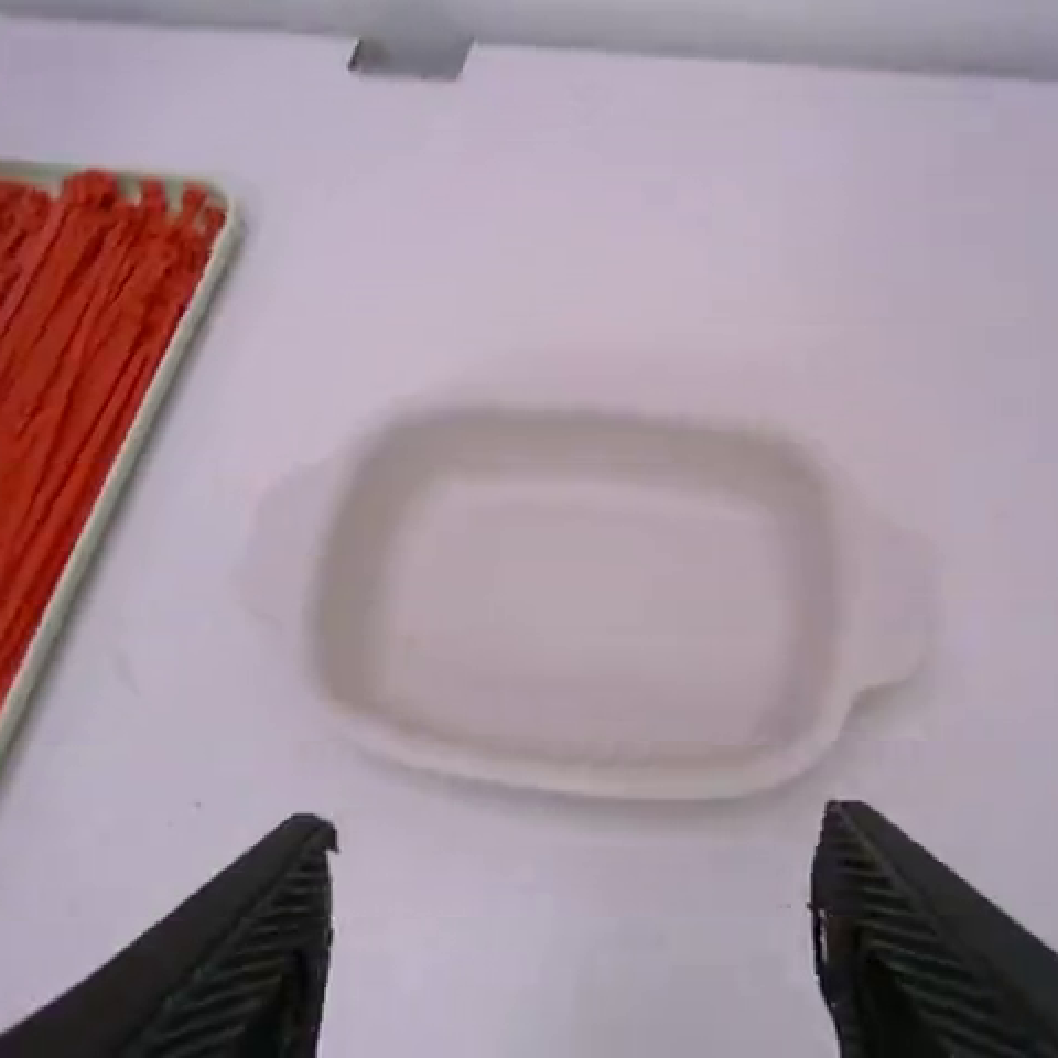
**Question:** Determine the length of the shallow white plastic dish at <594, 605>.
**Answer:** approximately 216 millimeters

**Question:** Guess how far the shallow white plastic dish at <594, 605> is from the lens.
**Answer:** approximately 335 millimeters

